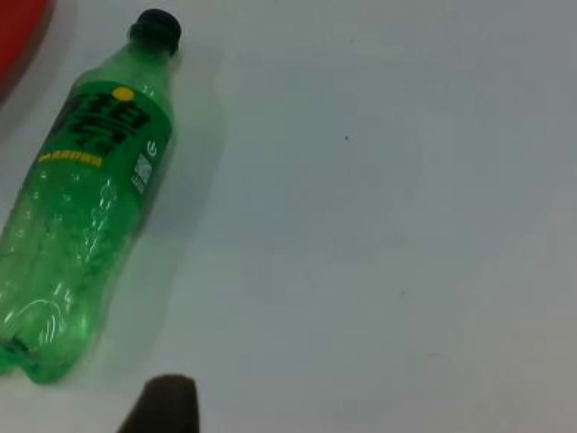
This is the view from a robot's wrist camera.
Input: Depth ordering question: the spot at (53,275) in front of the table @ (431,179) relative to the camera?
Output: Yes.
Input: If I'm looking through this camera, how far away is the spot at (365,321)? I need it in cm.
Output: 45.2 cm.
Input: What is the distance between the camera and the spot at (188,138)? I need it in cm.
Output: 53.2 cm.
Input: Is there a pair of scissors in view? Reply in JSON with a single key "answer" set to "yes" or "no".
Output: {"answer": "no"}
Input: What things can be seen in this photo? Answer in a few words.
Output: A green plastic bottle, part of a red object, a dark gripper tip, and a white surface.
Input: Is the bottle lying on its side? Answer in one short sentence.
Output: Yes, the bottle is lying on its side.
